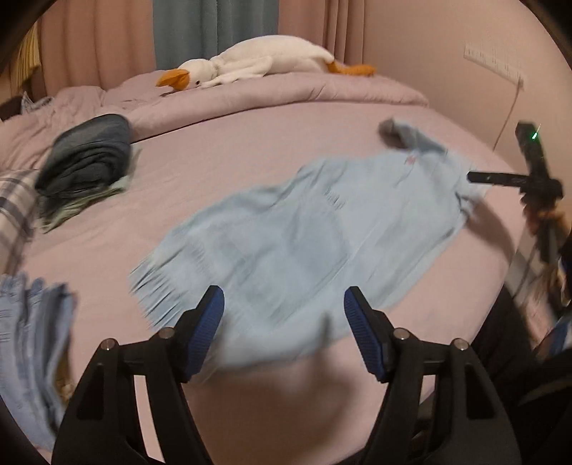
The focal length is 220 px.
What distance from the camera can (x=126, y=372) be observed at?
54 mm

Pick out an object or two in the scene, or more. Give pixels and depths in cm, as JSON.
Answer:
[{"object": "pink bed", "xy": [250, 143], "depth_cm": 39.5}]

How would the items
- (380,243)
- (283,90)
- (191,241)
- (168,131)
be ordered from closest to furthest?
(191,241) → (380,243) → (168,131) → (283,90)

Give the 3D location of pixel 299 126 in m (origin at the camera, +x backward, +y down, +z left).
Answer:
(-0.457, -0.243, -0.029)

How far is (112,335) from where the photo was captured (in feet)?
0.499

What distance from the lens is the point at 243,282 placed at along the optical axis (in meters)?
0.186

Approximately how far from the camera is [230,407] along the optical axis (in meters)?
0.127

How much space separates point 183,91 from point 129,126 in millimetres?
276

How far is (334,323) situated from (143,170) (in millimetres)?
410

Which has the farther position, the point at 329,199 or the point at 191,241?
the point at 329,199

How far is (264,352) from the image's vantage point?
155 millimetres

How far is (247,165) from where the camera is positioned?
34.0cm

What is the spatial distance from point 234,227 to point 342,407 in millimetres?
192

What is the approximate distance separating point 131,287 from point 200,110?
18.18 inches

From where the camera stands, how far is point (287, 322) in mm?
171

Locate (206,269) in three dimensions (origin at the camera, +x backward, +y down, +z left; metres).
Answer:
(-0.184, 0.032, 0.072)

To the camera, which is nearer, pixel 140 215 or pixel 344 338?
pixel 344 338

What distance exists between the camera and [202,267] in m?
0.185
